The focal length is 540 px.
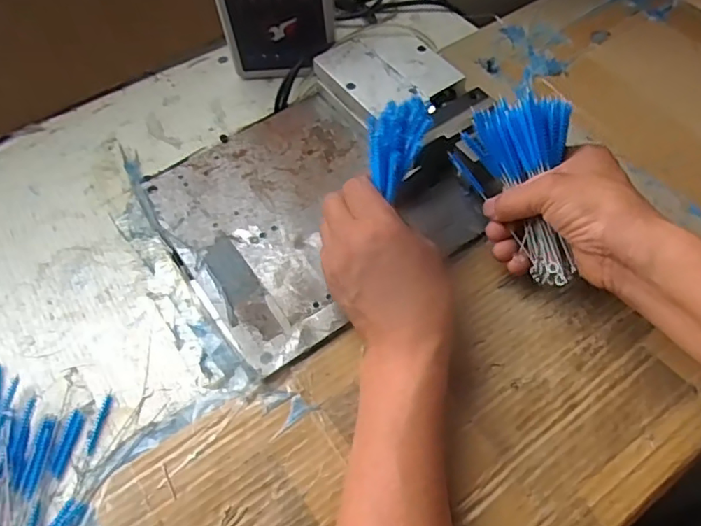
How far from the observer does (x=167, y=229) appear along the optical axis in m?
0.466

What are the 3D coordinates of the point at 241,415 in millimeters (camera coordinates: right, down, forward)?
(-77, 108, 384)

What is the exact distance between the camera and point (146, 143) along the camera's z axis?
54.2 centimetres

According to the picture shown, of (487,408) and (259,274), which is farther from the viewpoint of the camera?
(259,274)

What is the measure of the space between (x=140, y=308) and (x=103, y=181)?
0.504 ft

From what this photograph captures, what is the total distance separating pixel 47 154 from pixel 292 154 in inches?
9.78

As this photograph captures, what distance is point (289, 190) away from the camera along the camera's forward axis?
485mm

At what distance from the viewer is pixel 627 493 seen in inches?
13.78

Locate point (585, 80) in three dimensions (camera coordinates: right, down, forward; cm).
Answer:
(23.9, -18.5, 55.1)

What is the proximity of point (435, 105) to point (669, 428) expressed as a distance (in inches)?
12.31

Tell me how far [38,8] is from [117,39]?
0.246ft

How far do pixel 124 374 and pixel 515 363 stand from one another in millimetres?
292

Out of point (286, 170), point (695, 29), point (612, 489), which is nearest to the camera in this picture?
point (612, 489)

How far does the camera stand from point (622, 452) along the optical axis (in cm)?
36.3

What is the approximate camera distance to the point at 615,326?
410 mm

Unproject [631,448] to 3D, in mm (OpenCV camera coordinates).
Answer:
(189, 124, 365)

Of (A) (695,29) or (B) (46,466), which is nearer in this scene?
(B) (46,466)

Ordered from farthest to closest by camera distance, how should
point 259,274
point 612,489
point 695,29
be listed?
point 695,29, point 259,274, point 612,489

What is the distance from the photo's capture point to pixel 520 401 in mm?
381

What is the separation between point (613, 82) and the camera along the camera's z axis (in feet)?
1.806

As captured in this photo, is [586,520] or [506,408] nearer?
[586,520]

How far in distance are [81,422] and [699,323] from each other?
1.348 ft

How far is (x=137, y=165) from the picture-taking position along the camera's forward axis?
52.3cm
